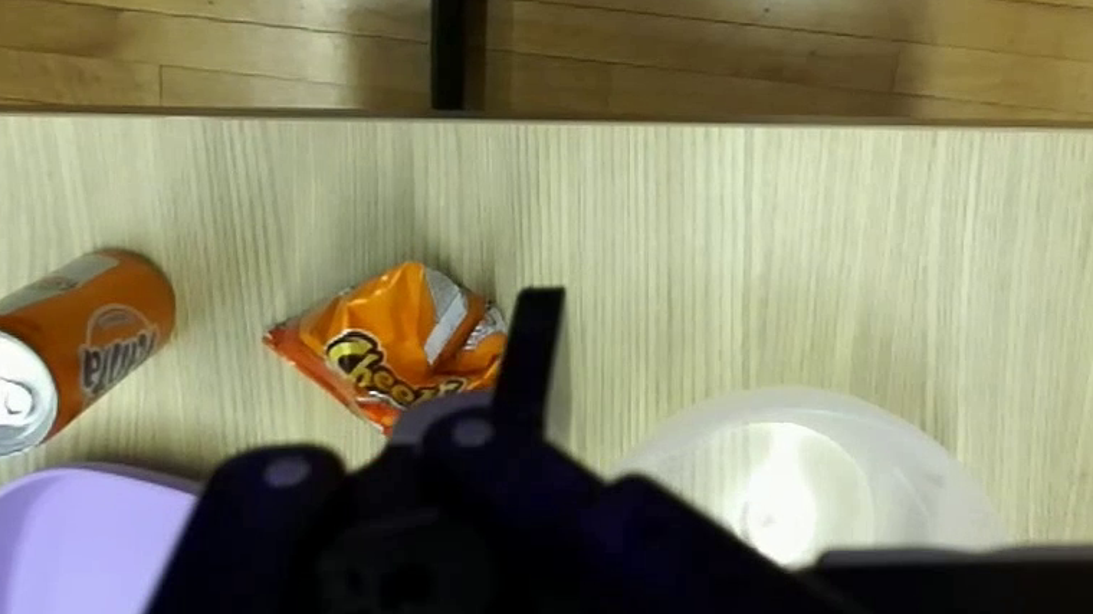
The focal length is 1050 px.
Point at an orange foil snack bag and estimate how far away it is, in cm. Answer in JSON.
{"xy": [399, 344], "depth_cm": 45.4}
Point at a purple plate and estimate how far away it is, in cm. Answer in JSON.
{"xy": [74, 531], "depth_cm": 52.8}
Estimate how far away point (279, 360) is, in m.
0.510
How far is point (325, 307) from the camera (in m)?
0.455
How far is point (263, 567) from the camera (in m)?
0.091
